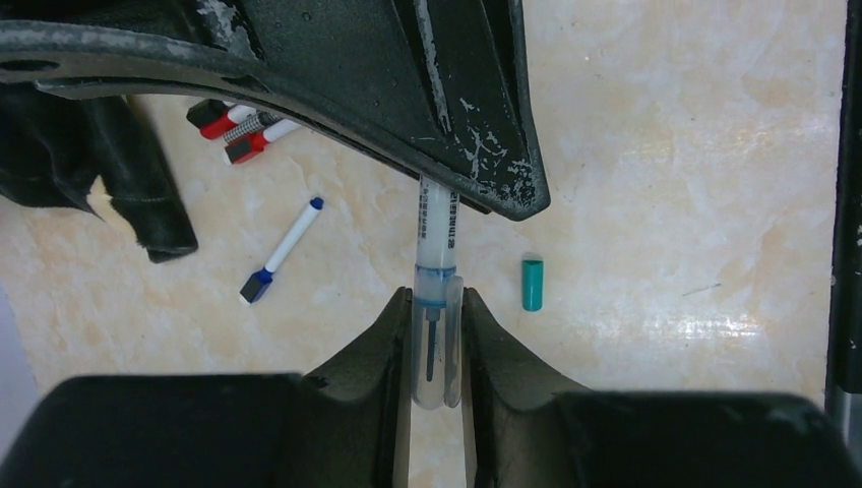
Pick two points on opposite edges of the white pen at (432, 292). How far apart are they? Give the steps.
Physical size ≈ 1.4 cm
Edges: (412, 292), (462, 293)
Size in the image = √((462 - 412)² + (293 - 292)²) = 50 px
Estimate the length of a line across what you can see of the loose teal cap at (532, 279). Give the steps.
Physical size ≈ 3.5 cm
Edges: (532, 254), (532, 311)
Size in the image = 311 - 254 = 57 px
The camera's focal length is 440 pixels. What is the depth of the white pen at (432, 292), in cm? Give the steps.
Depth = focal length × physical size / size in the image = 440 × 1.4 / 50 = 12.3 cm
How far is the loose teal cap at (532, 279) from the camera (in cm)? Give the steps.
Depth = focal length × physical size / size in the image = 440 × 3.5 / 57 = 27.0 cm
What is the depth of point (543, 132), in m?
0.253
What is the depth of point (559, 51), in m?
0.241
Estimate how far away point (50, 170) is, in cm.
33.4
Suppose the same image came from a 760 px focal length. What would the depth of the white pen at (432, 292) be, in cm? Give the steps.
Depth = focal length × physical size / size in the image = 760 × 1.4 / 50 = 21.3 cm
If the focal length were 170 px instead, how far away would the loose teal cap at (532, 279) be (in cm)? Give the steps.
Depth = focal length × physical size / size in the image = 170 × 3.5 / 57 = 10.4 cm
